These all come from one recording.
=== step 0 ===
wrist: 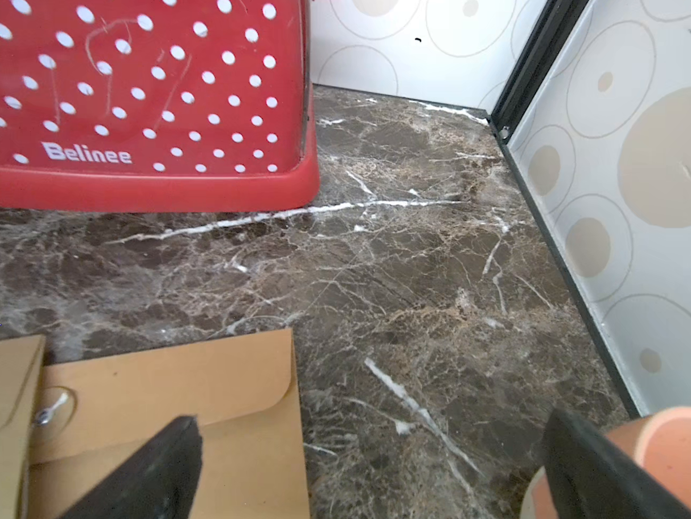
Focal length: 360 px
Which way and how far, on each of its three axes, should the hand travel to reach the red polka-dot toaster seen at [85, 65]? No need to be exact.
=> Should be 15 cm to the left, 8 cm up and 13 cm forward.
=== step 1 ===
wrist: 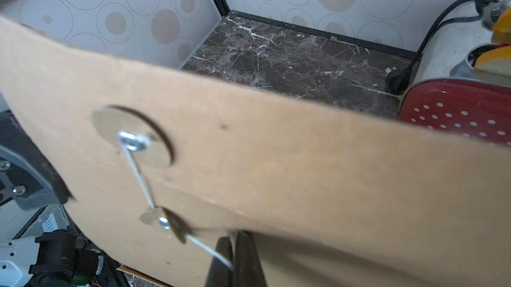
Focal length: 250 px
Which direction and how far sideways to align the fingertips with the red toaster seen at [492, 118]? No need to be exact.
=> 28 cm to the right, more or less.
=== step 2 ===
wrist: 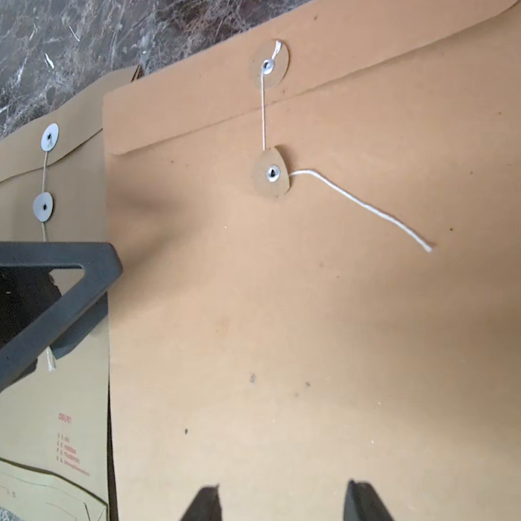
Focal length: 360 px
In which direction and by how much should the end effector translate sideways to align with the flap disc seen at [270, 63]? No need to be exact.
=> From here, 1 cm to the left.
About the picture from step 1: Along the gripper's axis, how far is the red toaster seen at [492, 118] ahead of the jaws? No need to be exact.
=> Close to 18 cm.
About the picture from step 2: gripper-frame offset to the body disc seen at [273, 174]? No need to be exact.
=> 1 cm to the left, 6 cm up and 14 cm forward from the fingertips.
